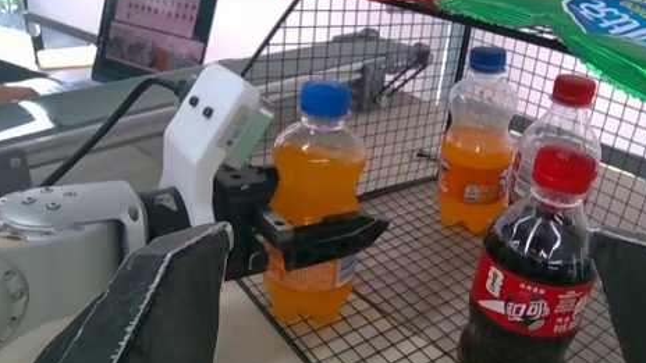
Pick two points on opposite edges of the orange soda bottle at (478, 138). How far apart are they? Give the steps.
Real size: about 15.1 cm
Opposite edges: (468, 229), (488, 48)
Size in pixels = sqrt((488 - 468)^2 + (229 - 48)^2) = 182 px
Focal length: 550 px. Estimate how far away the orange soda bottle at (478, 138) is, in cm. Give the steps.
Distance from the camera = focal length * real size / size in pixels = 550 * 15.1 / 182 = 45.6 cm
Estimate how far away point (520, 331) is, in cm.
28.5
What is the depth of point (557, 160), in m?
0.271
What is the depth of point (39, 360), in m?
0.061
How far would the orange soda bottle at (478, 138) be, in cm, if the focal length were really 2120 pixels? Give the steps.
Distance from the camera = focal length * real size / size in pixels = 2120 * 15.1 / 182 = 175.9 cm
